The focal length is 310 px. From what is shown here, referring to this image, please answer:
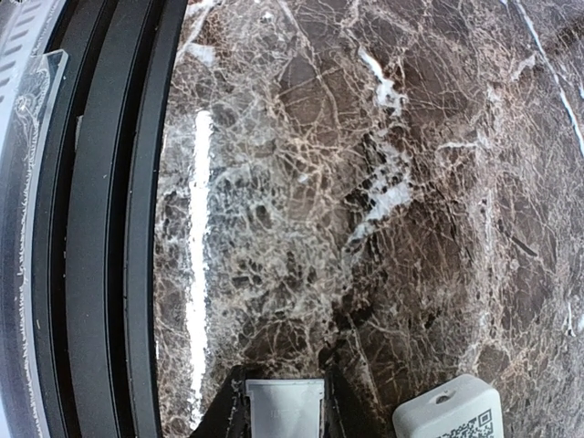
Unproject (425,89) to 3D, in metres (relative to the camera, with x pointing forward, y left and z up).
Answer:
(0.110, -0.057, 0.052)

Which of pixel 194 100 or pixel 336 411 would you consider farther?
pixel 194 100

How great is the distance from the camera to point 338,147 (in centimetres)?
10.7

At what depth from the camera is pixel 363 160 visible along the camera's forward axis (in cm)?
10.6

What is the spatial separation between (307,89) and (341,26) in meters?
0.037

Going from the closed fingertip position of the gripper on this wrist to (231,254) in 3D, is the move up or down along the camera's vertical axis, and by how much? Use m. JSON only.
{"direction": "up", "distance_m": 0.041}

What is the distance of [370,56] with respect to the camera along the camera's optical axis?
0.112 metres

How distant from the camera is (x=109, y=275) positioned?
10.1cm

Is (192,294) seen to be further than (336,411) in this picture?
Yes

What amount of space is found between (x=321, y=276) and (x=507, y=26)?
0.166 meters

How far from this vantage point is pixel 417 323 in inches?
3.89

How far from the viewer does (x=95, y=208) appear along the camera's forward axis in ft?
0.339

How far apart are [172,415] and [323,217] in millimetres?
91

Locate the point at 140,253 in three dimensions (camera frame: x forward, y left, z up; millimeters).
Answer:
(102, 50, -12)

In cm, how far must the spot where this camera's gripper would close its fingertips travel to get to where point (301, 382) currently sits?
0.7

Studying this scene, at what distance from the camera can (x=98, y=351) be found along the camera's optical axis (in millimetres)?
97

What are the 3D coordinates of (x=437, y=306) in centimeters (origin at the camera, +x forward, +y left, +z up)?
(10.0, -5.5, -3.1)

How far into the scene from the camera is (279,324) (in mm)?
99

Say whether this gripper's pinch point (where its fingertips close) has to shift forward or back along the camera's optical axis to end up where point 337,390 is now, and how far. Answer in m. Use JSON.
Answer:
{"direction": "back", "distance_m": 0.019}

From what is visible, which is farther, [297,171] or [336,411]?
[297,171]

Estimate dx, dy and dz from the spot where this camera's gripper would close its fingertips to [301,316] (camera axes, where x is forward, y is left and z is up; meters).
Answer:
(0.006, -0.005, 0.020)

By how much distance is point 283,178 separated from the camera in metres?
0.105

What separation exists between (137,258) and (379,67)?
11.7cm

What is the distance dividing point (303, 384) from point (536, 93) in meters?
0.168

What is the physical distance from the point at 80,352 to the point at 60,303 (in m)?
0.021
